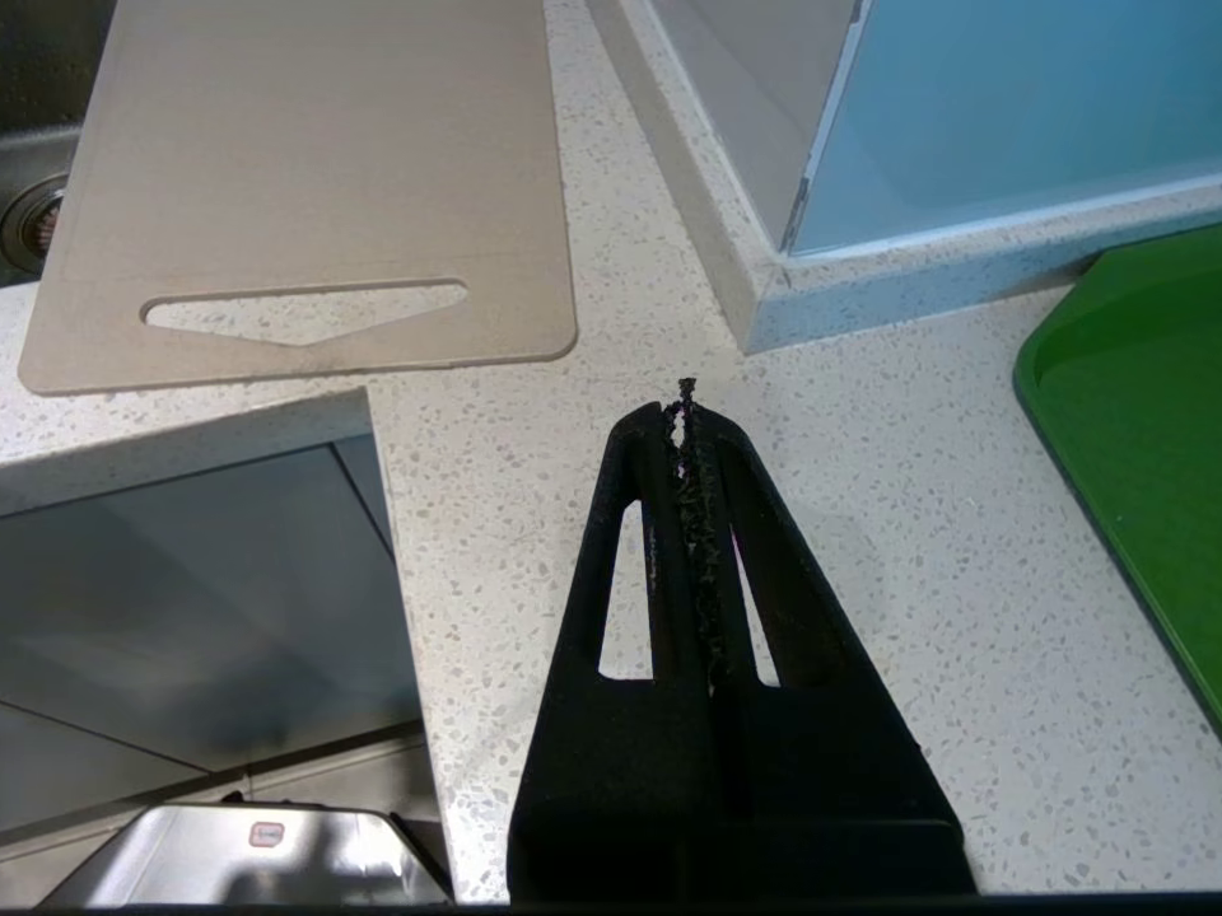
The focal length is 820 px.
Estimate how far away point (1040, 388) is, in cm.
37.0
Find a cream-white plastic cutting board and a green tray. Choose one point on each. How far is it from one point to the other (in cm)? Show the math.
Cream-white plastic cutting board: at (320, 154), depth ≈ 41.0 cm
Green tray: at (1213, 370), depth ≈ 37.2 cm
Gap in the image plane ≈ 43.9 cm
Depth gap = 41.0 − 37.2 = 3.8 cm
Total distance = √(gap in the image plane² + depth gap²) = √(43.9² + 3.8²) = 44.1 cm
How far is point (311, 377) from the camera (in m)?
0.351
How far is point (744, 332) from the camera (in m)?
0.361
